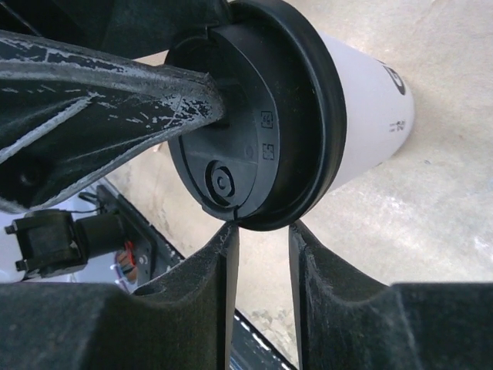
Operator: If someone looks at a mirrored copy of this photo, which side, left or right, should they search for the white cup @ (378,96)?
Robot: left
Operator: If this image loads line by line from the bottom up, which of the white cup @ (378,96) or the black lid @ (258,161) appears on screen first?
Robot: the black lid
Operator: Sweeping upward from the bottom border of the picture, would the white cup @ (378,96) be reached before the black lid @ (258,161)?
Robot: no
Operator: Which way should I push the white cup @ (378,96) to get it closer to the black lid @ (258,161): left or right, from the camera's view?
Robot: left
